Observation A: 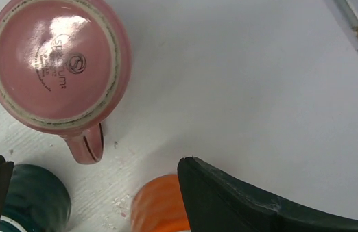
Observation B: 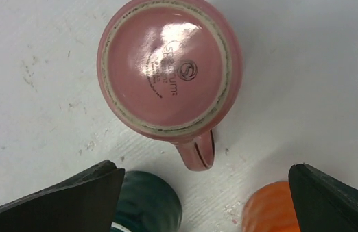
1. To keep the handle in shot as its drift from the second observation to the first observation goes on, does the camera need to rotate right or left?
left
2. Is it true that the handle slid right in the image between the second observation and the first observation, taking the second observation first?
no
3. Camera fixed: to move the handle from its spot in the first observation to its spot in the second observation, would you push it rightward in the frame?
yes
